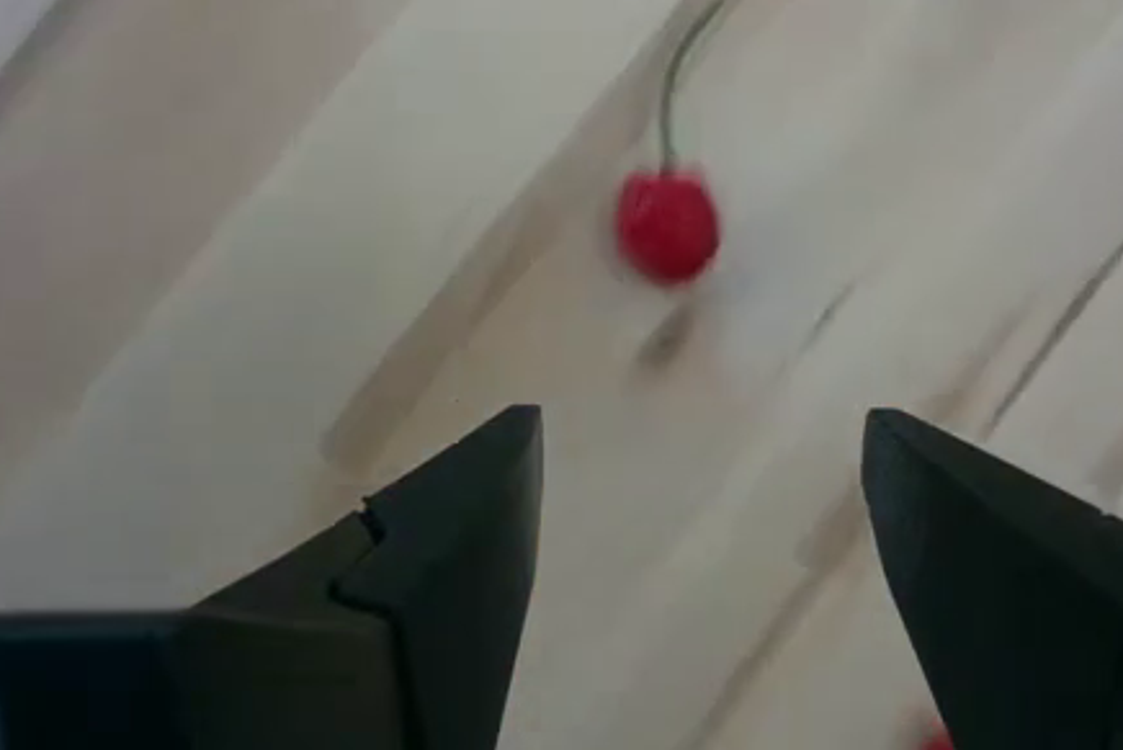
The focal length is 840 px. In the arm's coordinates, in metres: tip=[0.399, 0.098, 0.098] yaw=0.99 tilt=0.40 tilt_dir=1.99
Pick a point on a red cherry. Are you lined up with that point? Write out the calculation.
Red cherry: at (665, 222)
Where the gripper would land: (587, 372)
Gap right in the image: about 0.014 m
Gap up in the image: about 0.035 m
Image right, in the arm's axes = (cos(yaw), sin(yaw)) = (cos(0.99), sin(0.99)) = (0.549, 0.836)
Image up, in the arm's axes = (-sin(yaw), cos(yaw)) = (-0.836, 0.549)
Move = gap right * image right + gap up * image up = 0.014 * (0.549, 0.836) + 0.035 * (-0.836, 0.549) = (-0.022, 0.031) m
Target = tip + move = (0.399, 0.098) + (-0.022, 0.031) = (0.377, 0.129) m
Distance to move = sqrt((-0.022)^2 + 0.031^2) = 0.038 m
Lined up (within 0.02 m)? 0.038 >= 0.02, so no
